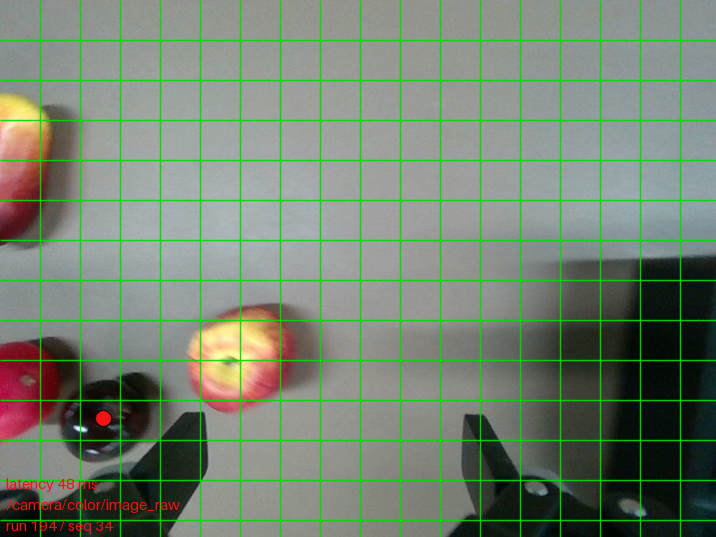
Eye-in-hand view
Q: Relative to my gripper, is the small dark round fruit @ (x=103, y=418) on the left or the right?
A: left
